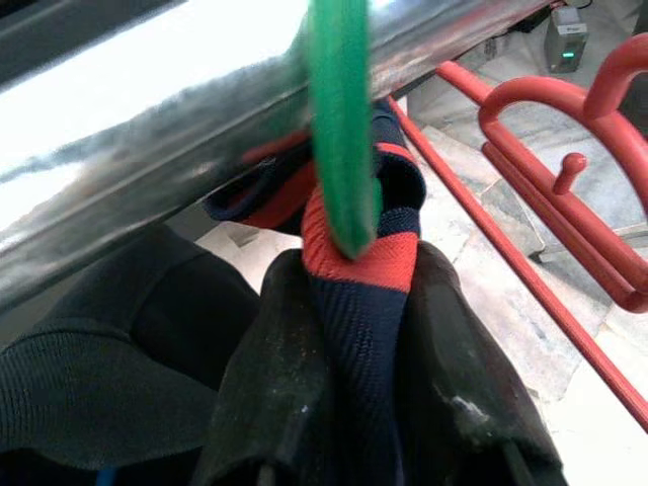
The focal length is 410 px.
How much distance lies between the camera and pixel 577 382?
2.515ft

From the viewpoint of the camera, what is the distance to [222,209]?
90 mm

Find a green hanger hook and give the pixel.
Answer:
(339, 132)

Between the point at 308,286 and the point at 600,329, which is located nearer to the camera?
the point at 308,286

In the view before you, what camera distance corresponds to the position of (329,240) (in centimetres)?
6.3

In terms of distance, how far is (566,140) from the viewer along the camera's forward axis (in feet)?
3.514

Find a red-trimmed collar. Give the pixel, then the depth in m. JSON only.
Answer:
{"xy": [359, 254], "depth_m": 0.063}

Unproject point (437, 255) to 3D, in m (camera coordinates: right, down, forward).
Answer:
(0.022, 0.003, 0.082)

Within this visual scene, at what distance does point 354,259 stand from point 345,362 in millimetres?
15

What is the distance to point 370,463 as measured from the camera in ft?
0.208

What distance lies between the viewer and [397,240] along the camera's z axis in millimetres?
66

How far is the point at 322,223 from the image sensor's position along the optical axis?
63 millimetres

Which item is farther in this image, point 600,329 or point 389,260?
point 600,329

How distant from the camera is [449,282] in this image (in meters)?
0.071

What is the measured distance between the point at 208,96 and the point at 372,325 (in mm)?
49

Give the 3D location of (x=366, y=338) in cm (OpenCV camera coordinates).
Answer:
(0.6, 1.4, 6.1)
